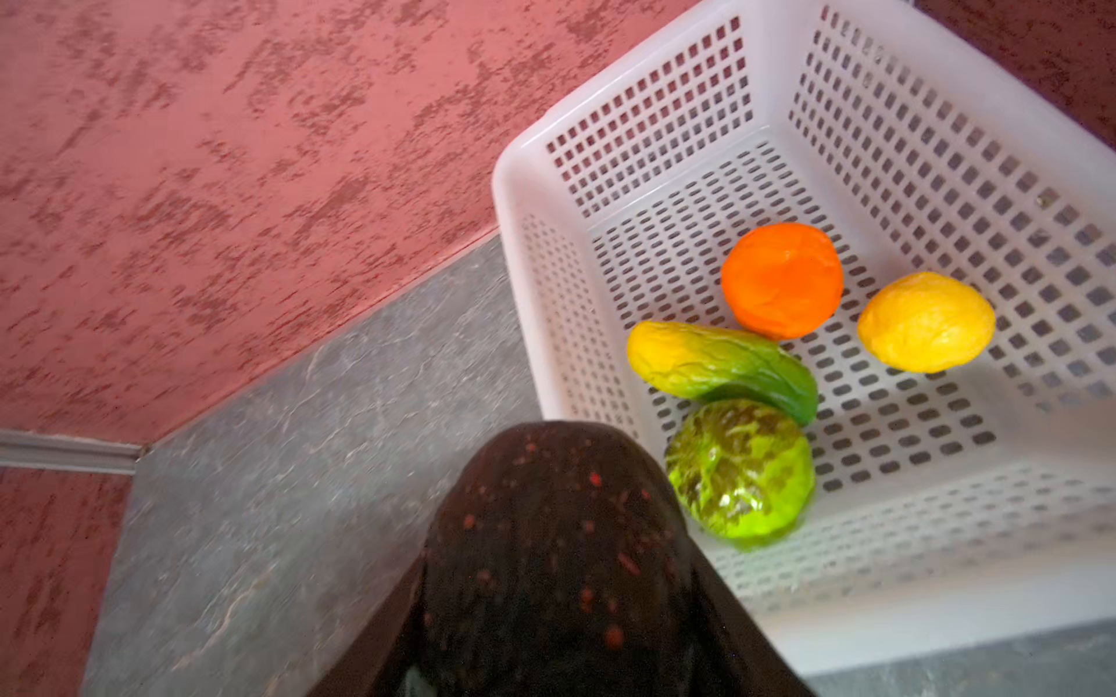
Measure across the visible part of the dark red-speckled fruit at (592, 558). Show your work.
Real span: about 4.7 cm
Endpoints: (426, 560), (691, 557)
Span in the image = sqrt((691 - 426)^2 + (560 - 557)^2) = 265 px
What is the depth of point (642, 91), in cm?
30.9
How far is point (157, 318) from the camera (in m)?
0.468
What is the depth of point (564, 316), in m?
0.291
